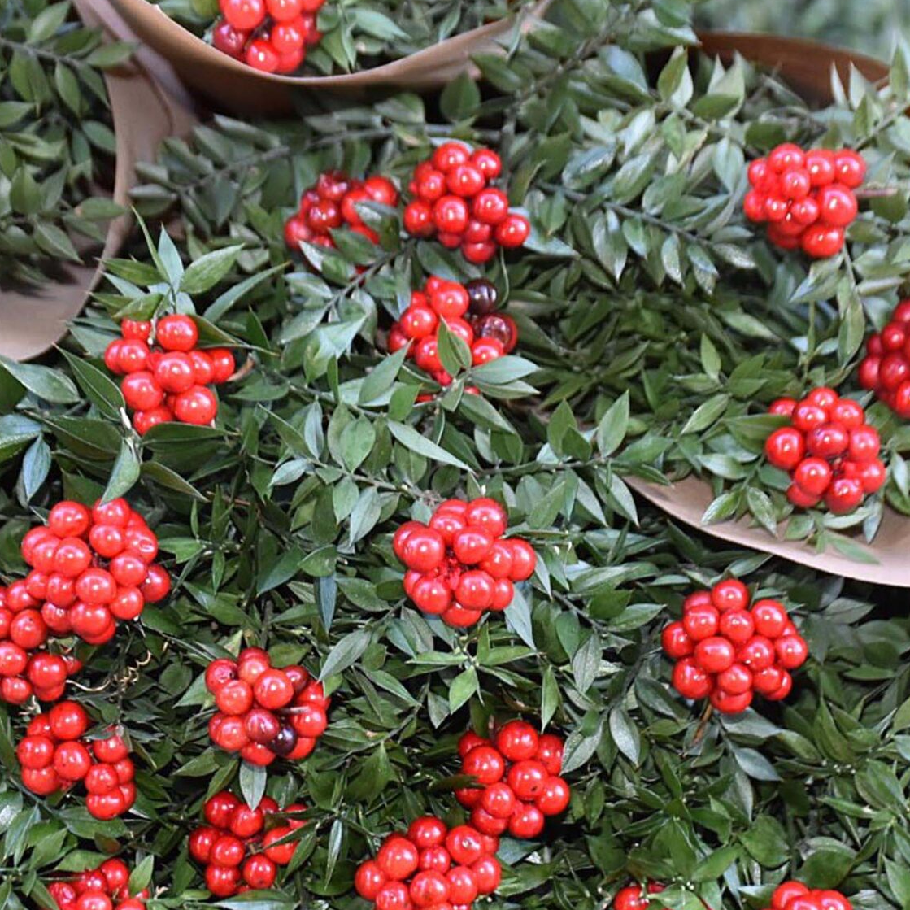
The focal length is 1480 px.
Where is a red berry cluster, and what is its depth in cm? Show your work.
Position in the image: (733, 648)
Opposite edges: (660, 633), (803, 660)
Size in the image = sqrt((803 - 660)^2 + (660 - 633)^2) = 146 px
Physical size ≈ 5.1 cm
Depth = focal length * physical size / size in the image = 1480 * 5.1 / 146 = 51.7 cm
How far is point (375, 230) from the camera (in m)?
0.563
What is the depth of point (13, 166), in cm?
56.8
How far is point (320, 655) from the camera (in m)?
0.511
